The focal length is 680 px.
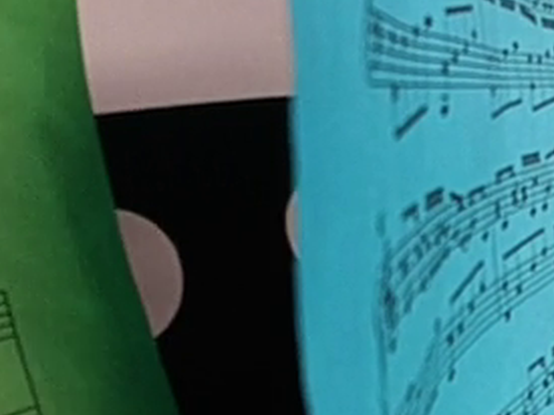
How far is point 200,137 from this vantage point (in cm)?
12.0

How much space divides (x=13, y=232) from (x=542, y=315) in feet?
0.323

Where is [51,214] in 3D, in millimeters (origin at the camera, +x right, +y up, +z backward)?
(-36, -1, -104)

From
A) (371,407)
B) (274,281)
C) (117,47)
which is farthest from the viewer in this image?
(117,47)

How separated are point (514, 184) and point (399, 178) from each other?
0.138ft

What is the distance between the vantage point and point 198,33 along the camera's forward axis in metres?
0.569

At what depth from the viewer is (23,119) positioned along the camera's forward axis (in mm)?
105

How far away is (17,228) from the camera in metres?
0.101

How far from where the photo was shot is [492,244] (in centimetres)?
11.5

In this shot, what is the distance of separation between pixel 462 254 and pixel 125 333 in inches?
2.17

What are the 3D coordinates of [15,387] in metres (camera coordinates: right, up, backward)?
(-0.040, -0.025, -0.094)

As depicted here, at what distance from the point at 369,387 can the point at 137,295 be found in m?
0.045

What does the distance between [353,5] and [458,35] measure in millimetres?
34

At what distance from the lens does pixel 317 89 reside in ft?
0.249

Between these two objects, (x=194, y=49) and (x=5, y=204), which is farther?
(x=194, y=49)

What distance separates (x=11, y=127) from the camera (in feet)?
0.340

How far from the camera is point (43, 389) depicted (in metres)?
0.096

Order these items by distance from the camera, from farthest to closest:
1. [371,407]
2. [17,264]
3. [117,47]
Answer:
[117,47] → [17,264] → [371,407]

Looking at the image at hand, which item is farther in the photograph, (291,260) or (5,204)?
(291,260)

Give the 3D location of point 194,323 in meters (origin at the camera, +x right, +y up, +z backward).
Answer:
(-0.014, -0.019, -0.114)

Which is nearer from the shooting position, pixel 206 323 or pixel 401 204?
pixel 401 204

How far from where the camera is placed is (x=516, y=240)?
0.397ft

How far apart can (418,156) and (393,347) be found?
0.028 metres
